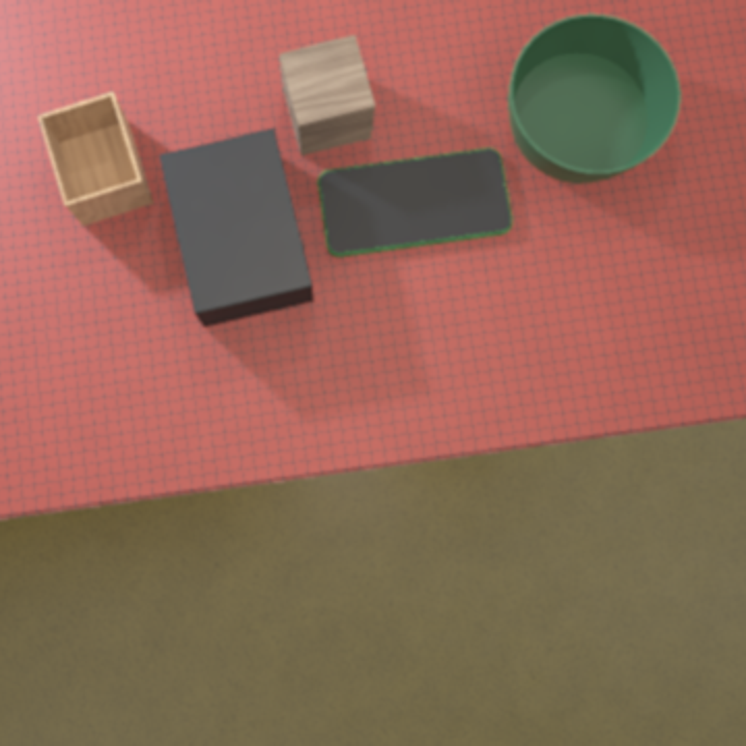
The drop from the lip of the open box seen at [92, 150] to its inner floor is 1.8 inches.
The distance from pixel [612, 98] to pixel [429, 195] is 6.4 inches.
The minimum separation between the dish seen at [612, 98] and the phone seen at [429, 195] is 0.6 inches.
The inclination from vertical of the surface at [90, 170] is 90 deg.
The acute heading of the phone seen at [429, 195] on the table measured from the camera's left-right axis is 8 deg.
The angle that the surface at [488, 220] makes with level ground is 1 deg.
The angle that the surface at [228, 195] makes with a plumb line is 90 deg.
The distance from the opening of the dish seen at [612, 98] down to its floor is 1.6 inches.
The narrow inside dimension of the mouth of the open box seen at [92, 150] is 2.1 inches.
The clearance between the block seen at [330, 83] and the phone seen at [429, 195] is 0.7 inches.
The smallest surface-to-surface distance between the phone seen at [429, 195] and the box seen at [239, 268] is 0.7 inches.
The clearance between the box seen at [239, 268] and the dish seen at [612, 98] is 6.7 inches.
